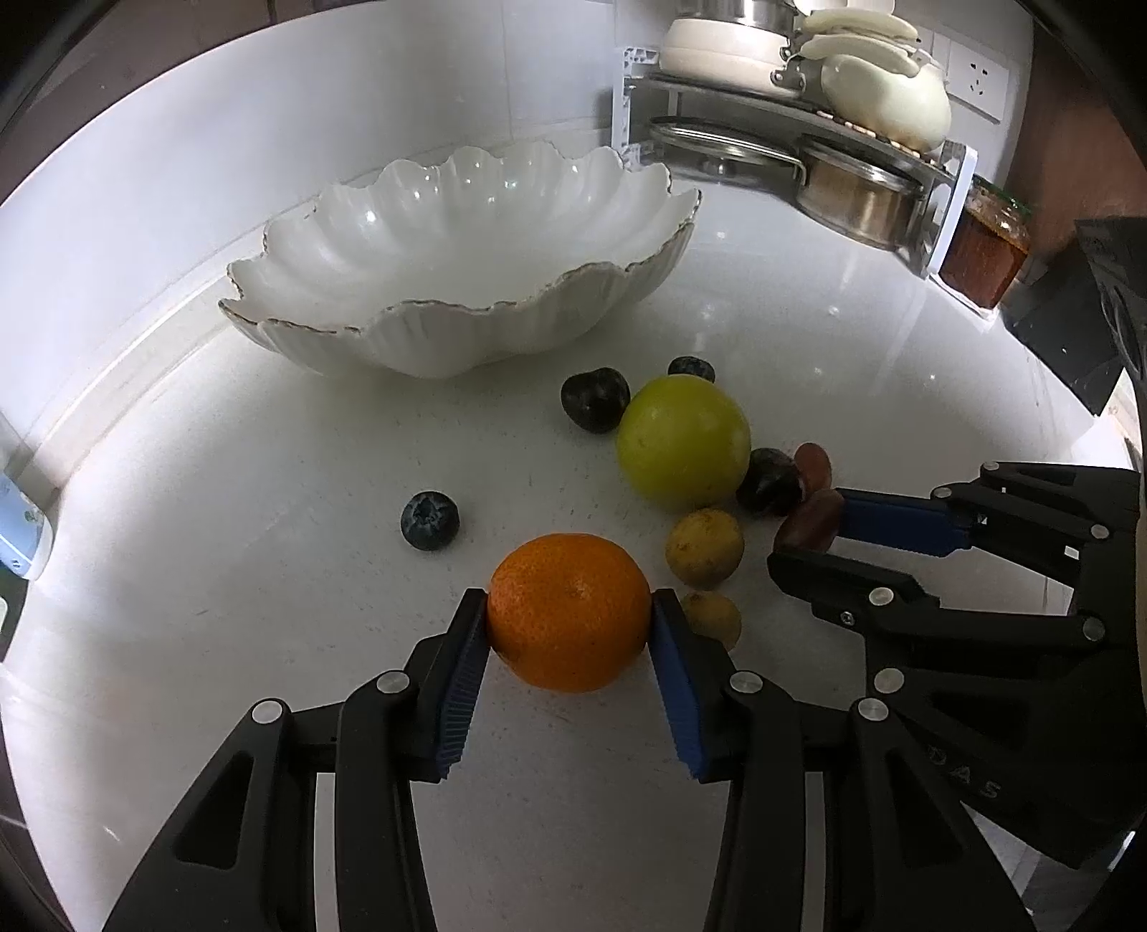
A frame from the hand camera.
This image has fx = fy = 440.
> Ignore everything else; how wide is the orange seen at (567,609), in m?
0.042 meters or so.
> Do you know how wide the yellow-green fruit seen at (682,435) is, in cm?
4.7 centimeters
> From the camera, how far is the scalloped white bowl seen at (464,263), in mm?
Around 275 millimeters.
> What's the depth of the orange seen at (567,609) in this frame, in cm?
Depth: 10.2 centimeters.
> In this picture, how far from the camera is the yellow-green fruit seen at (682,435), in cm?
Around 13.7 centimeters.
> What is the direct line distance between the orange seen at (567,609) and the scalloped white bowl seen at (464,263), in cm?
Around 26.5 centimeters.
